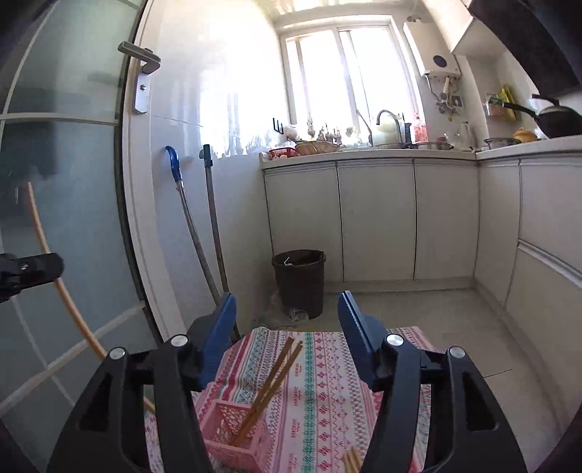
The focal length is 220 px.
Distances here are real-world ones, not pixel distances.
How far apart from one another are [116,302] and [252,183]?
898 mm

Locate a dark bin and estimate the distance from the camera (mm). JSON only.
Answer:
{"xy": [300, 282], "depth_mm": 990}

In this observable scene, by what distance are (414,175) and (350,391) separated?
3.358ft

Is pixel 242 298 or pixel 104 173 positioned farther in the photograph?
pixel 242 298

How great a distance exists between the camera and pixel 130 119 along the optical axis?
31.4 cm

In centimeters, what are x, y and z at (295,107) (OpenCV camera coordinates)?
(6.9, -113.9, 168.8)

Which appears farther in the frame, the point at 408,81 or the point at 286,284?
the point at 408,81

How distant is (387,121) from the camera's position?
124.4cm

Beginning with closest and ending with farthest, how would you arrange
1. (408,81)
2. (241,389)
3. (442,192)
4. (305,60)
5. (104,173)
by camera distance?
1. (104,173)
2. (241,389)
3. (442,192)
4. (408,81)
5. (305,60)

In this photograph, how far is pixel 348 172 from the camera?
3.521 feet

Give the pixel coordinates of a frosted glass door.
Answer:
(66, 182)

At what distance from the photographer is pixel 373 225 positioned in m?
1.099

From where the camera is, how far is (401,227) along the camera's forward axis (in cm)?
105.3

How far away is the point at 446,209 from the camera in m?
0.948

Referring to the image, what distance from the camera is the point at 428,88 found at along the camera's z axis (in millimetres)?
1172

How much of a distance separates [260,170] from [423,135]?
1249mm

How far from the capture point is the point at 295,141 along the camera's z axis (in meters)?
1.634

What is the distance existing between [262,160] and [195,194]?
59.9cm

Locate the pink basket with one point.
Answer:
[236,433]

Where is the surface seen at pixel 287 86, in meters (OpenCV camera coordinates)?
(0.006, -1.364, 1.654)
